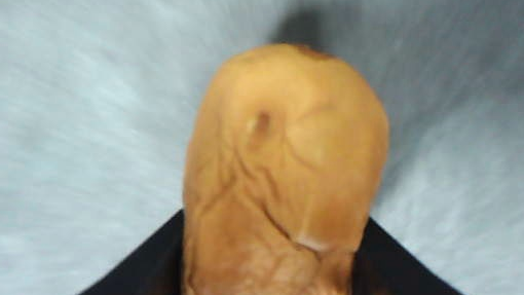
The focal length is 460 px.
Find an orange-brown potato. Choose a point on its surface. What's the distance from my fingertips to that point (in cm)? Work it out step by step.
Where the fingertips would meet: pixel (266, 221), depth: about 12.3 cm
Orange-brown potato: pixel (288, 152), depth: about 9.5 cm
Forward = object depth - fingertip depth = 9.5 - 12.3 = -2.8 cm
Right of the fingertips: about 0.4 cm
Down from the fingertips: about -2.1 cm
Total distance = sqrt(forward^2 + right^2 + down^2) = sqrt((-2.8)^2 + 0.4^2 + (-2.1)^2) = 3.5 cm
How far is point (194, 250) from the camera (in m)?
0.10
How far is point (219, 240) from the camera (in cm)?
9.5
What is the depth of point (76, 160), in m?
0.17
